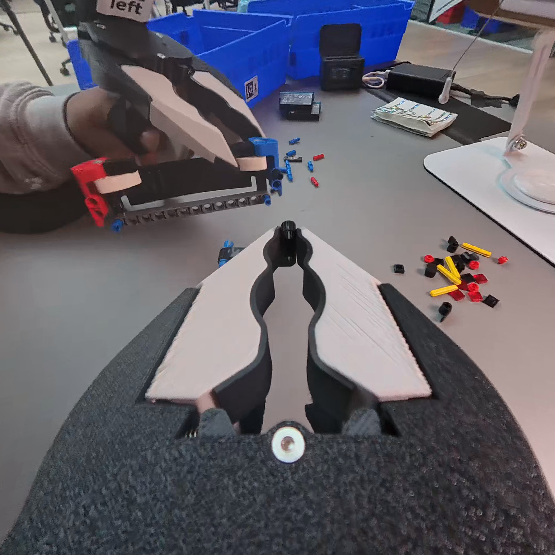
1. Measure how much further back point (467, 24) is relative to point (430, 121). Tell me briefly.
Estimated 3117mm.
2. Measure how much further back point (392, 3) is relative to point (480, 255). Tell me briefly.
Estimated 312mm.
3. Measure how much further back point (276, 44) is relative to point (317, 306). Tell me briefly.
Estimated 352mm.
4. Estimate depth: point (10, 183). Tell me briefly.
Maybe 299mm.
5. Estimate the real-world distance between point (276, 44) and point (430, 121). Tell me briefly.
282mm
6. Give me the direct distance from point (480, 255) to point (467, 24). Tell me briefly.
I get 5254mm.
